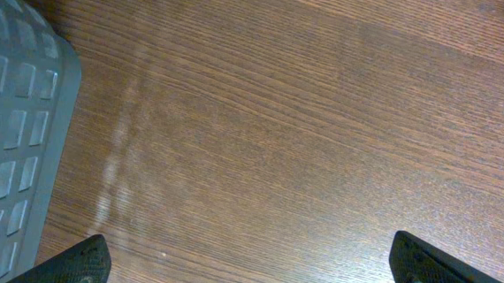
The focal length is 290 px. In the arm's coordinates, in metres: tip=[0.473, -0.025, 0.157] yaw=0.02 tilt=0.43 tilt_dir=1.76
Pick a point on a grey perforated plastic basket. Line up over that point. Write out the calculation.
Grey perforated plastic basket: at (24, 64)
Spot straight below the gripper: (264, 178)
Gap right in the image: about -0.152 m
Gap up in the image: about 0.083 m
Image right, in the arm's axes = (cos(yaw), sin(yaw)) = (cos(0.02), sin(0.02)) = (1.000, 0.020)
Image up, in the arm's axes = (-sin(yaw), cos(yaw)) = (-0.020, 1.000)
Move = gap right * image right + gap up * image up = -0.152 * (1.000, 0.020) + 0.083 * (-0.020, 1.000) = (-0.154, 0.080) m
New position = tip + move = (0.473, -0.025) + (-0.154, 0.080) = (0.319, 0.055) m
Distance to move = sqrt((-0.154)^2 + 0.080^2) = 0.174 m
Already lined up (within 0.02 m)? 0.174 >= 0.02, so no
